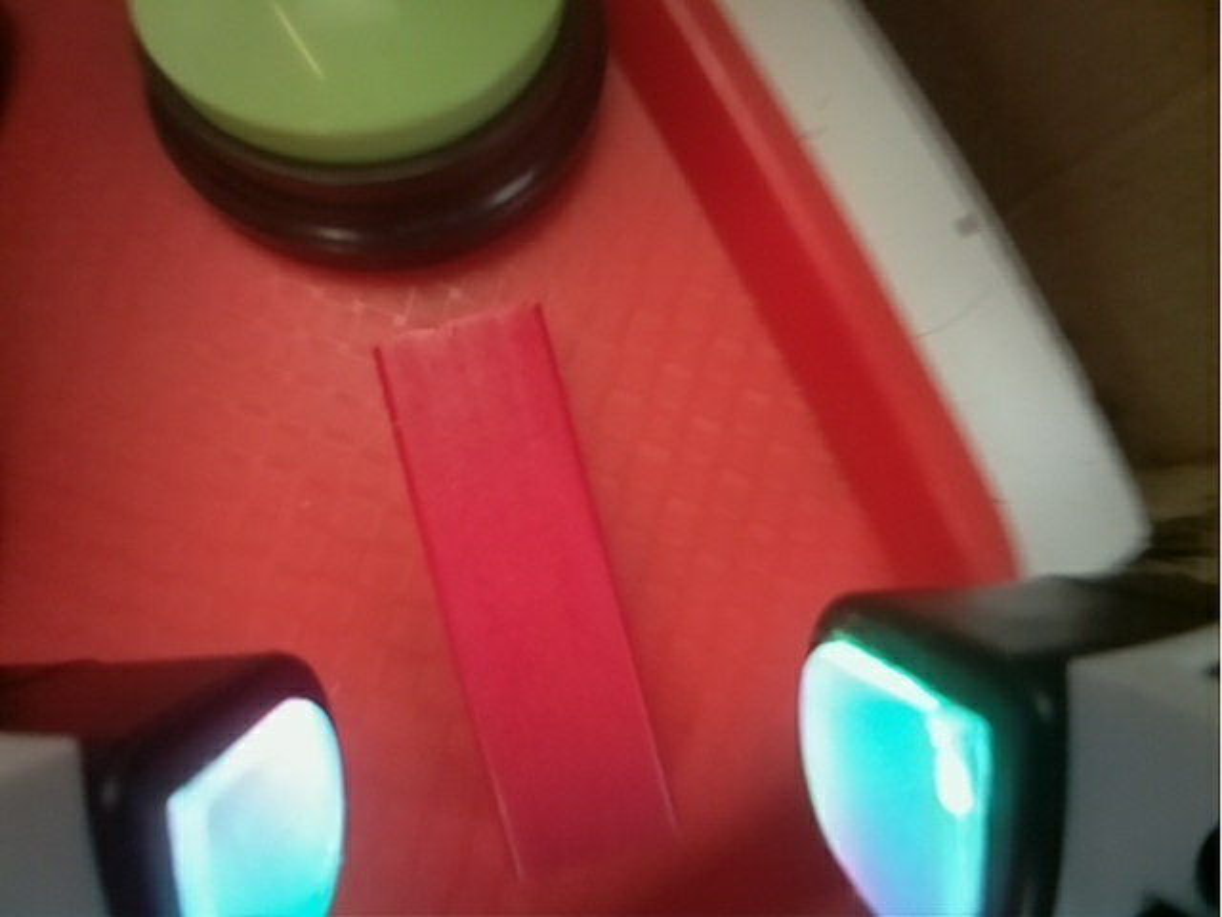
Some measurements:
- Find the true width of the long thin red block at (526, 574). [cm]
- Close to 2.9 cm.
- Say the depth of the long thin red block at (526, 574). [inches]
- I'd estimate 4.1 in.
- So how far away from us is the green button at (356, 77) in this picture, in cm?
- Looks like 9.3 cm.
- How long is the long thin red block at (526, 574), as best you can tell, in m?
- About 0.092 m, I think.
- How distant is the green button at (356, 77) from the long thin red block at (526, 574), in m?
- Best guess: 0.082 m.
